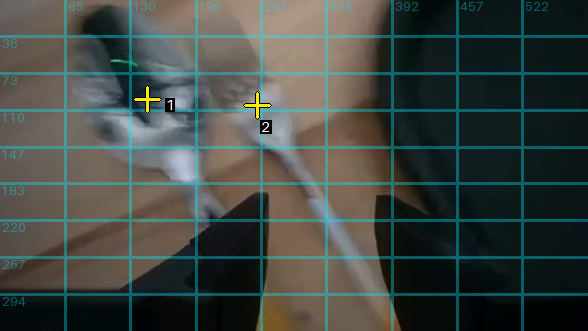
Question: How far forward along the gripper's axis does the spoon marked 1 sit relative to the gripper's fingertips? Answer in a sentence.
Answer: That'd be 3.7 cm.

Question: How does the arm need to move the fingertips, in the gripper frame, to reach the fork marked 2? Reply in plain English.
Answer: Should be 2.3 cm to the left, 1.6 cm up and 5.8 cm forward.

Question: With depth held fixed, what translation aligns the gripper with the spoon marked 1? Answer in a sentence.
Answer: I'd say 6.0 cm to the left and 2.4 cm up.

